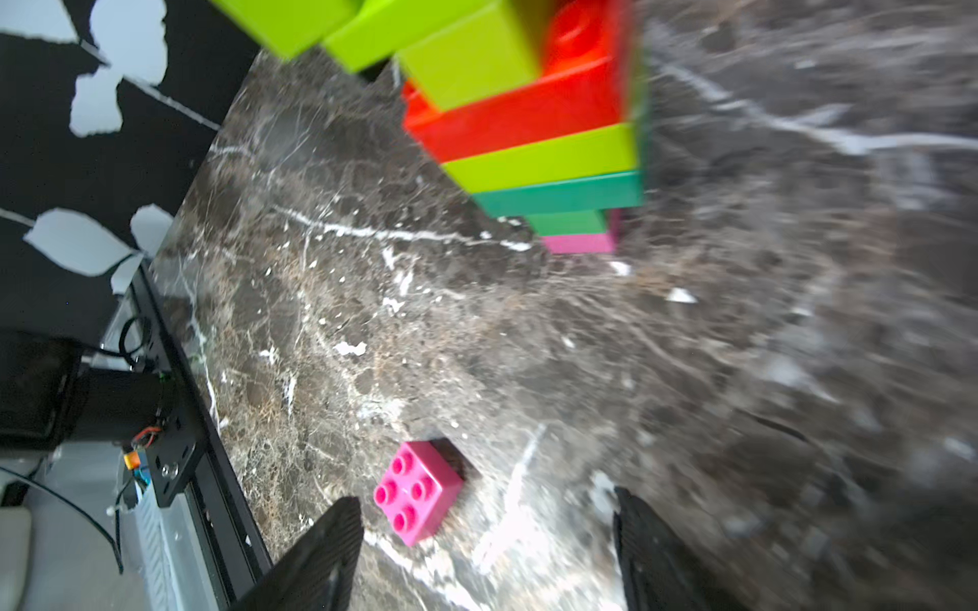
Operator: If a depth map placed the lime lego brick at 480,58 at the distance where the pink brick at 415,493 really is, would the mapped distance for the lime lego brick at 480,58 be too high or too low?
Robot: too high
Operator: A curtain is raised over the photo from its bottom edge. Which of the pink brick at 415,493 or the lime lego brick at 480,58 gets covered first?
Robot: the pink brick
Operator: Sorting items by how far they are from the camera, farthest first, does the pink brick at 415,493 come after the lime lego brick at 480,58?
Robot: no
